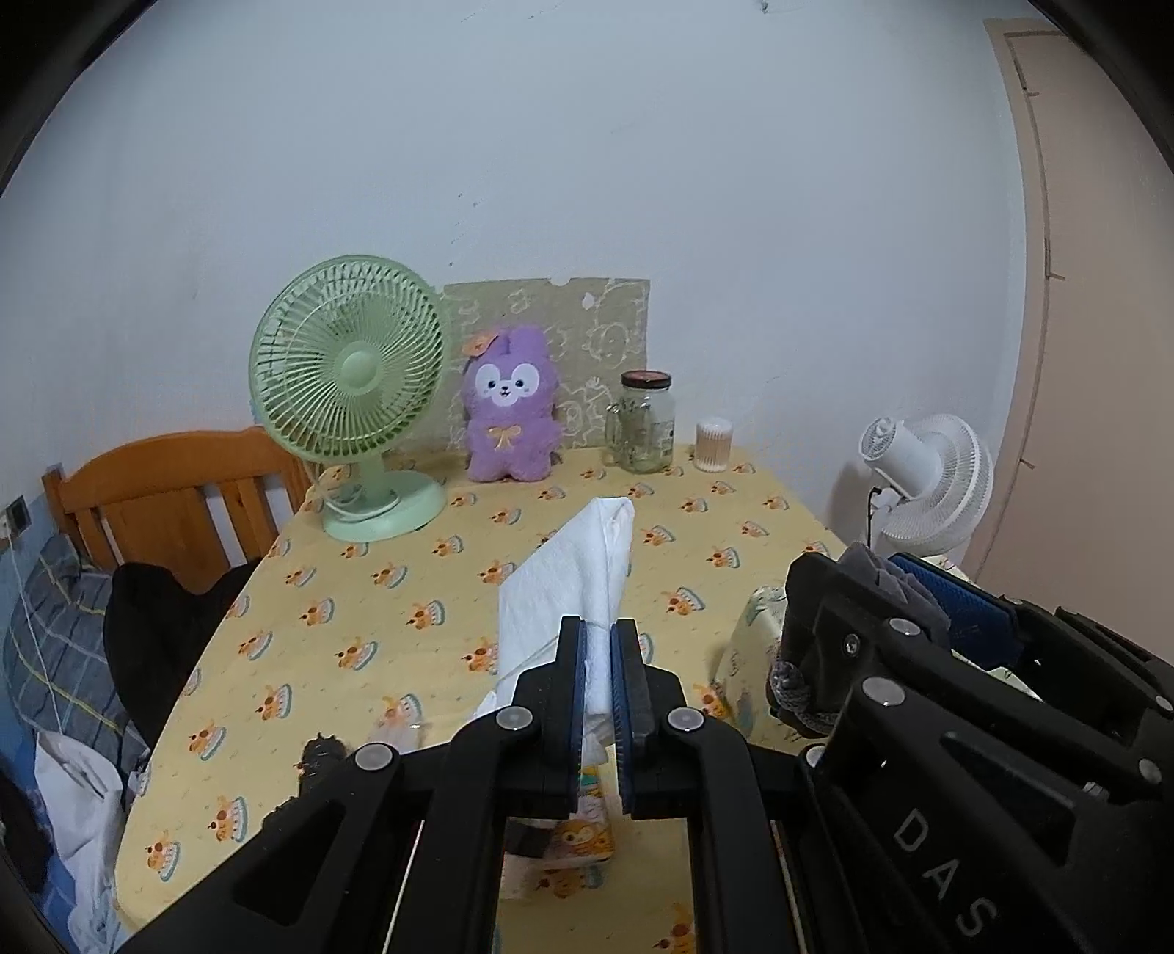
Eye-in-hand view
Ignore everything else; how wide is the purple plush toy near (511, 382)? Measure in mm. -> ~123 millimeters
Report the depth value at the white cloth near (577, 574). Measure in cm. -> ~14.1 centimeters
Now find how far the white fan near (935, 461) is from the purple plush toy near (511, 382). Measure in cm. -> ~73.8 centimeters
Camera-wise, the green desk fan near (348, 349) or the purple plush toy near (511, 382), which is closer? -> The green desk fan
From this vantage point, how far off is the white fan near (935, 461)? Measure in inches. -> ~25.3 inches
